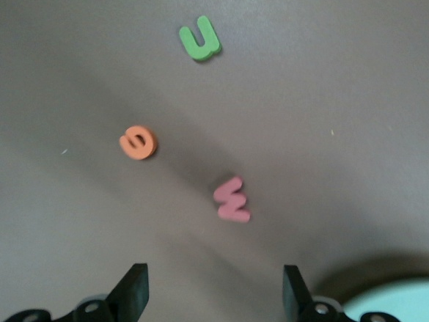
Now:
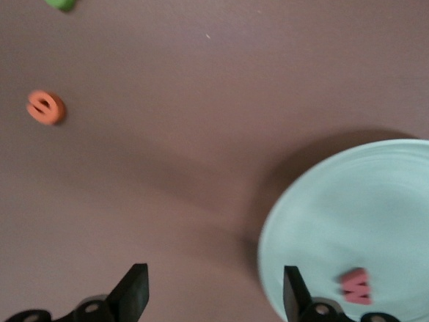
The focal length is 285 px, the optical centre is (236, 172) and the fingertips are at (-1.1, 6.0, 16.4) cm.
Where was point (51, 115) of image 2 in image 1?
[141, 151]
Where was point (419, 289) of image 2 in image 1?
out of view
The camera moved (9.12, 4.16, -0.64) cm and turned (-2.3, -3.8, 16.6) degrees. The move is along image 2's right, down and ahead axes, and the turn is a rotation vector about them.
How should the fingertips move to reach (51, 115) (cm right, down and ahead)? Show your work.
In image 1: (141, 151)
Lens distortion: small
With the camera's turn undone = (141, 151) rotated by (2.3, 3.8, -16.6) degrees = (158, 165)
Disparity in x = 158 - 51 = 107 px
Pixels from centre = 158 - 236 = -78 px
Depth = (focal length · move right - pixels from centre · move ahead) / disparity = (285 · 9.12 - (-78) · (-0.64)) / 107 = (2599.2 - 49.92) / 107 = 2549.28 / 107 = 23.8 cm
Right of the camera ≈ -15.7 cm
Down from the camera ≈ -4.9 cm
Offset = (right, down, depth) - fingertips = (-15.7, -4.9, 23.8) - (-1.1, 6.0, 16.4) = (-14.6, -10.9, 7.4) cm
Would closing now pinch that exact spot? no
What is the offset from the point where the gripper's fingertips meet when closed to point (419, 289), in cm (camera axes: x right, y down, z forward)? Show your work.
In image 1: out of view, so can't triangulate
Depth ≈ 25.0 cm
Right of the camera ≈ 16.2 cm
Down from the camera ≈ 10.4 cm
Offset = (right, down, depth) - fingertips = (16.2, 10.4, 25.0) - (-1.1, 6.0, 16.4) = (17.3, 4.4, 8.6) cm
Would closing now pinch that exact spot? no
